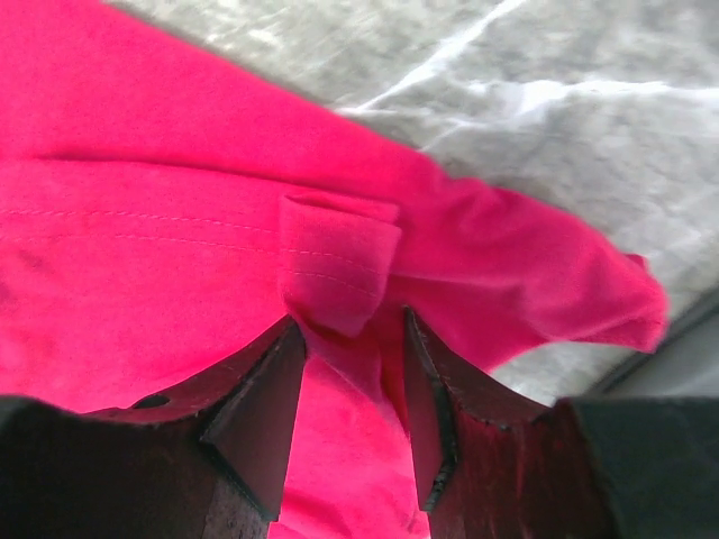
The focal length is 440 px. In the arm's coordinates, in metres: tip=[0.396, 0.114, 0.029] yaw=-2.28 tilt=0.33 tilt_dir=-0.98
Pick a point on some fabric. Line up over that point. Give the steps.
Fabric: pixel (170, 248)
Going straight down, the gripper lands at: (352, 321)
Error right in the image: about -0.051 m
Error up in the image: about 0.033 m
Image right, in the arm's axes = (cos(yaw), sin(yaw)) = (cos(-2.28), sin(-2.28)) = (-0.651, -0.759)
Image up, in the arm's axes = (-sin(yaw), cos(yaw)) = (0.759, -0.651)
Move = error right * image right + error up * image up = -0.051 * (-0.651, -0.759) + 0.033 * (0.759, -0.651) = (0.058, 0.017) m
Goal = tip + move = (0.396, 0.114) + (0.058, 0.017) = (0.454, 0.131) m
Distance to move = sqrt(0.058^2 + 0.017^2) = 0.060 m
Lined up already (within 0.02 m)? 0.060 >= 0.02, so no
